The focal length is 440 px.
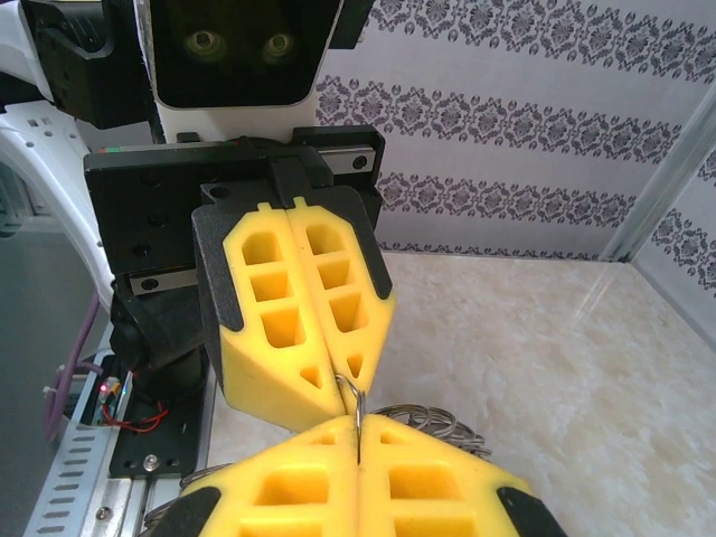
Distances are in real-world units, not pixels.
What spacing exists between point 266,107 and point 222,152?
2.1cm

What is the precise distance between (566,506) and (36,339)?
0.574 m

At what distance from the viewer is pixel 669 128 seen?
70.8 cm

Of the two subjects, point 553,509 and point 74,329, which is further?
point 74,329

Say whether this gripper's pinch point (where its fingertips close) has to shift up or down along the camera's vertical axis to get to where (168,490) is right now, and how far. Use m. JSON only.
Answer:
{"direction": "down", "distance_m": 0.153}

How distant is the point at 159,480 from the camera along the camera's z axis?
1.255 feet

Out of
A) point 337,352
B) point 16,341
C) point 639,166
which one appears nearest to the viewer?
point 337,352

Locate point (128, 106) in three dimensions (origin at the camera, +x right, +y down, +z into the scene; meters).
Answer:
(-0.120, -0.087, 0.227)

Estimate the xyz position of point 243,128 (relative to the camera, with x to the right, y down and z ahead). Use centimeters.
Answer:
(-3.9, -4.9, 14.9)

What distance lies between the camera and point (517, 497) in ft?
0.201

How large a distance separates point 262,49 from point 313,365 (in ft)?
0.272

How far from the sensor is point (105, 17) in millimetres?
204

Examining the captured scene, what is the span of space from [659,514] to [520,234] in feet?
1.605

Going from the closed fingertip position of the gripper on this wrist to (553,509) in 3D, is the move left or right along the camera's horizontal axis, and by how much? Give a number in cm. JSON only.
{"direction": "right", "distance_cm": 18.8}

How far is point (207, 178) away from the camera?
135 millimetres

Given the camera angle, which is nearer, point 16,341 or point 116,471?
point 116,471

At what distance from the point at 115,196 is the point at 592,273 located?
0.787 meters

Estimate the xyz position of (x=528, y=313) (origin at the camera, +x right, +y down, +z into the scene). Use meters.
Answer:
(0.250, 0.059, 0.643)

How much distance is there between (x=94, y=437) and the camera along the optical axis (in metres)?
0.401

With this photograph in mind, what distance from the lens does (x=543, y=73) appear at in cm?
62.1

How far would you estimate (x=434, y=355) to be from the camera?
0.550 m

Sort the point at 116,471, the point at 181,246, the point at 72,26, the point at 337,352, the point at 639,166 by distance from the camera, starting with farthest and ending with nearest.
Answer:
the point at 639,166 → the point at 116,471 → the point at 72,26 → the point at 181,246 → the point at 337,352

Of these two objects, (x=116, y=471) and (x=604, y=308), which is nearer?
(x=116, y=471)

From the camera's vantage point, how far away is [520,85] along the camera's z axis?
0.628m

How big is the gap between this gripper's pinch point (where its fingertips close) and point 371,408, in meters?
0.399

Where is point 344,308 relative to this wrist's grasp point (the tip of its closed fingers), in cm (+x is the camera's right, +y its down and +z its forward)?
(-0.5, -2.6, 3.0)
